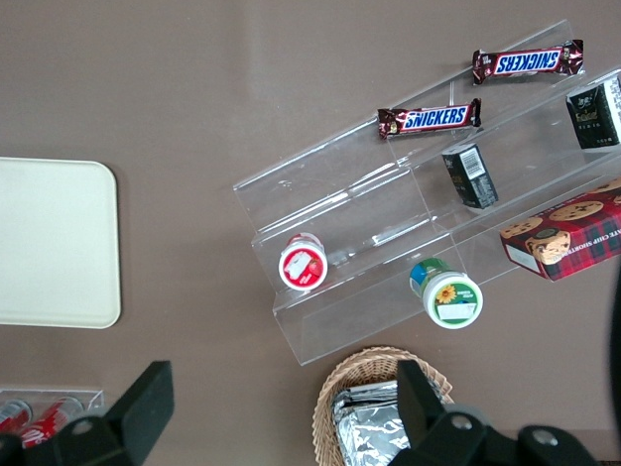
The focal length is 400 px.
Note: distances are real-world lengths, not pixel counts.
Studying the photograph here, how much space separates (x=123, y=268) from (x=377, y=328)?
1.275 feet

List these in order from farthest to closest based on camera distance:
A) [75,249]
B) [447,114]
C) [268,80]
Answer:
[75,249], [268,80], [447,114]

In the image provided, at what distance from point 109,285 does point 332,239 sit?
0.35 m

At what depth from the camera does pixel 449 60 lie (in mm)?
536

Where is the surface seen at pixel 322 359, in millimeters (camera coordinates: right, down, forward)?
(19, 198, 618)

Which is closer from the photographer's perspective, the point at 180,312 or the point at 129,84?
the point at 129,84

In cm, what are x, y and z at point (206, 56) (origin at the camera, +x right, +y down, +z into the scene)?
(-14.3, -24.5, 54.4)

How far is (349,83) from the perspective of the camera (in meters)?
0.55

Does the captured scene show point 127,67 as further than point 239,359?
No

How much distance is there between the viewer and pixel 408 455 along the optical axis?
3.52 inches

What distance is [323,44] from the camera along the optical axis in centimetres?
53.7

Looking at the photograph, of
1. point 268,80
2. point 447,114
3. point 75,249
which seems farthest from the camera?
point 75,249

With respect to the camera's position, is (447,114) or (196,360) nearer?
(447,114)

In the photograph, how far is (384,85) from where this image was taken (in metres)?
0.54

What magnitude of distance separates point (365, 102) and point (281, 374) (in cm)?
43.2

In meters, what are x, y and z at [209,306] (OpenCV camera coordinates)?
(-0.155, 0.114, 0.610)

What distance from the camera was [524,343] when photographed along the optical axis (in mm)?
605

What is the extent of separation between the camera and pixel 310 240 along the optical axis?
435 millimetres

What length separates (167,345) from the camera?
624 millimetres

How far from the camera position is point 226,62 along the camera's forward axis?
0.55 metres

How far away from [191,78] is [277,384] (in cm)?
47.6

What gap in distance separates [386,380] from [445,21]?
525 millimetres

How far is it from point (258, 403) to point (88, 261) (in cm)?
34.3
